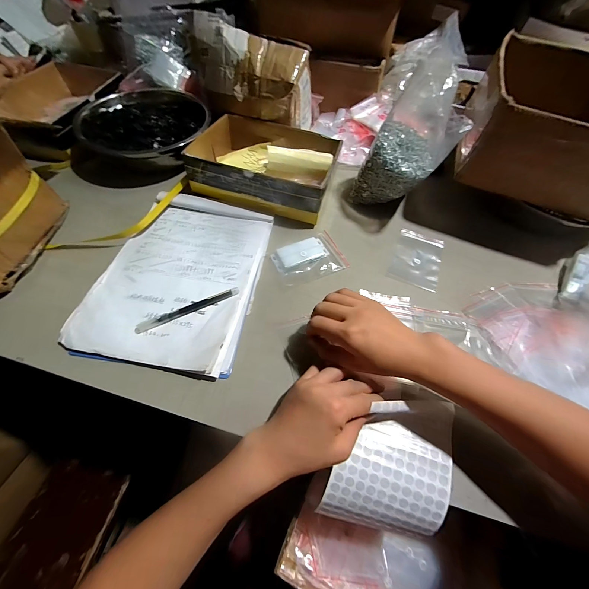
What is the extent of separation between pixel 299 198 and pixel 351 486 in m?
0.406

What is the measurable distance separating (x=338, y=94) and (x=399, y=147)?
0.994 ft

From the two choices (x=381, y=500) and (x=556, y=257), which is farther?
(x=556, y=257)

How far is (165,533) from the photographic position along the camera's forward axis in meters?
0.260

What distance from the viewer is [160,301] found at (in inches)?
15.14

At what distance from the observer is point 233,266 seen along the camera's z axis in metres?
0.419

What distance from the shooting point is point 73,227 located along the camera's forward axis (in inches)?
18.28

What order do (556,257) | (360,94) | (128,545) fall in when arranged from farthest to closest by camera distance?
(360,94) → (556,257) → (128,545)

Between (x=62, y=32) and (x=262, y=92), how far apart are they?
29.64 inches

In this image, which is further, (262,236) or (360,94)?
(360,94)

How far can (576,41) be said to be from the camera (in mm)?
614

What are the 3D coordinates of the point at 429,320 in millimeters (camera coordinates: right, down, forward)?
(201, 38, 398)

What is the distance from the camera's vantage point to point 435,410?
32.3cm

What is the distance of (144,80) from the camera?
1.905 ft

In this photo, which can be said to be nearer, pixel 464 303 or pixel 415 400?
pixel 415 400

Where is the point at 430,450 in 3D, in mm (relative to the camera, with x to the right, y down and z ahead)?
(154, 176, 304)

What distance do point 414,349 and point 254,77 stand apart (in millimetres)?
531

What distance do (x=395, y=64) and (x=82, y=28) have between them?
77.8cm

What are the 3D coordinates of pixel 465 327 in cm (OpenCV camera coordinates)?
(25.1, 4.9, 39.4)

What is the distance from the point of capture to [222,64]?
482mm

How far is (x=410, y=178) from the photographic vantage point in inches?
17.42

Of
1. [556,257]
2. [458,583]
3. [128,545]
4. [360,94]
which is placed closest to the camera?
[128,545]

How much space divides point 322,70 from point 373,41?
11.7cm
